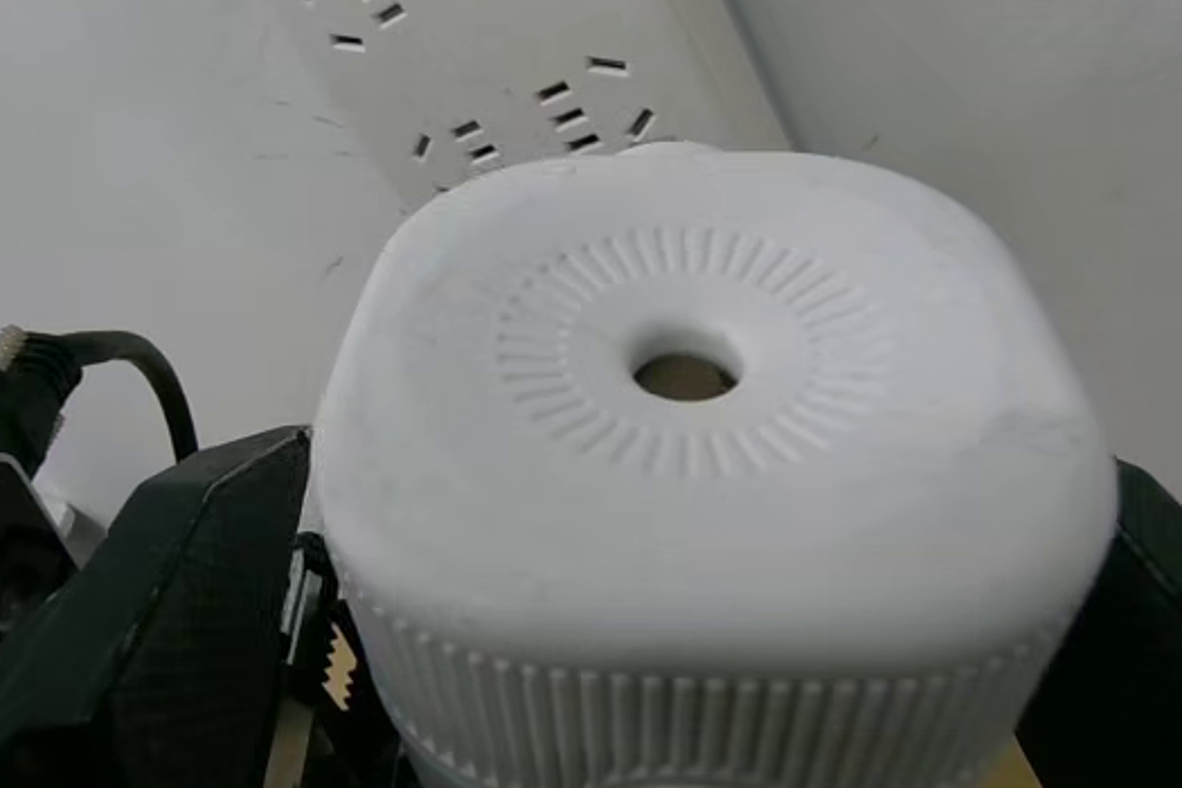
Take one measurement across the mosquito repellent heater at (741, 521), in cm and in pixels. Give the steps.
Physical size ~ 5.9 cm
Endpoints: (314, 496), (1110, 543)
Size in the image = sqrt((1110 - 314)**2 + (543 - 496)**2) = 797 px
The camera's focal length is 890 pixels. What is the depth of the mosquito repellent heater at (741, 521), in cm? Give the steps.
Depth = focal length * physical size / size in the image = 890 * 5.9 / 797 = 6.6 cm
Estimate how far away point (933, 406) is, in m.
0.066
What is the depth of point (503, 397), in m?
0.068
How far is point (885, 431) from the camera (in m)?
0.065
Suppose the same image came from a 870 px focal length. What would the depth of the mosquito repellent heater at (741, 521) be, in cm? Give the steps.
Depth = focal length * physical size / size in the image = 870 * 5.9 / 797 = 6.4 cm
